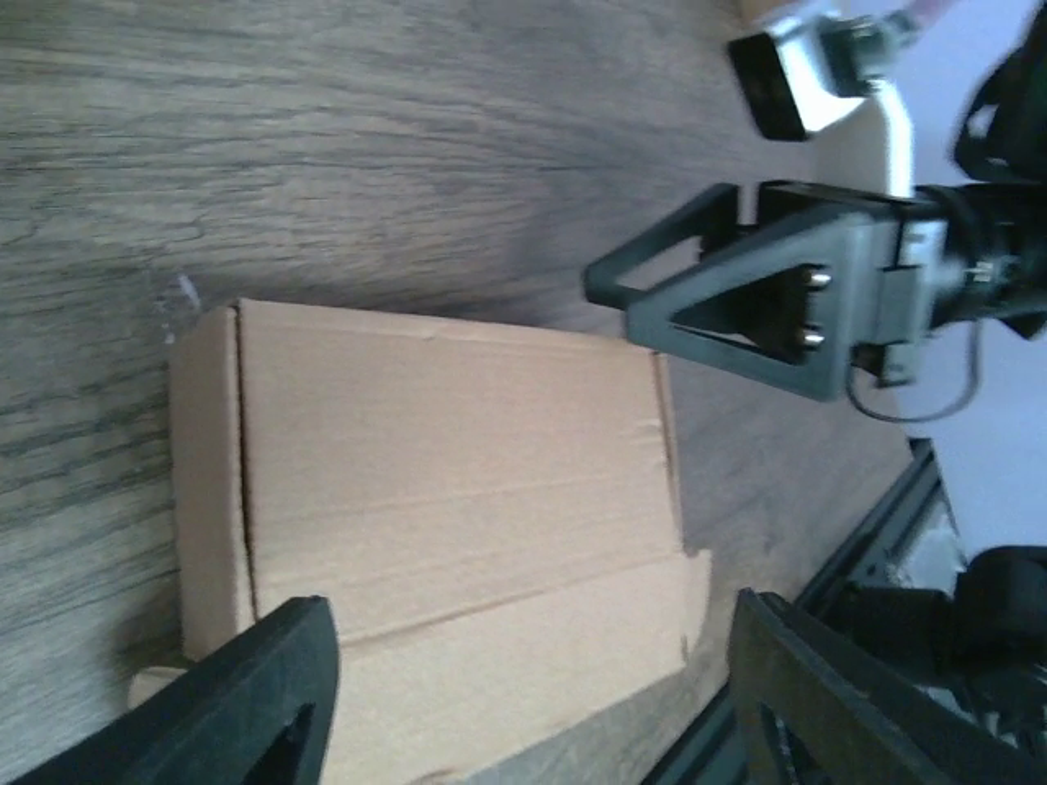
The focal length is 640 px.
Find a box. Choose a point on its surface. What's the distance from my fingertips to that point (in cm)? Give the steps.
Where the fingertips would meet: pixel (534, 631), depth ≈ 9.5 cm
Box: pixel (442, 491), depth ≈ 19.0 cm
Forward = object depth - fingertip depth = 19.0 - 9.5 = 9.5 cm
Right of the fingertips ≈ -2.7 cm
Down from the fingertips ≈ -0.7 cm
Distance = √(forward² + right² + down²) = √(9.5² + (-2.7)² + (-0.7)²) = 9.9 cm
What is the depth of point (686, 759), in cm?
32.6
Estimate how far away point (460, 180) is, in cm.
29.3
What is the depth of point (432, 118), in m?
0.288
